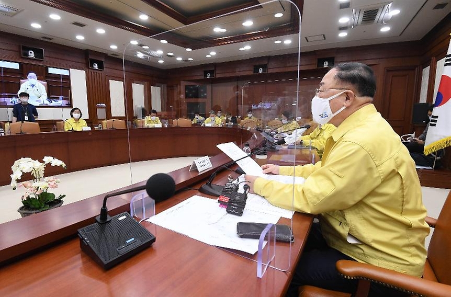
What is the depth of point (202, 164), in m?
1.489
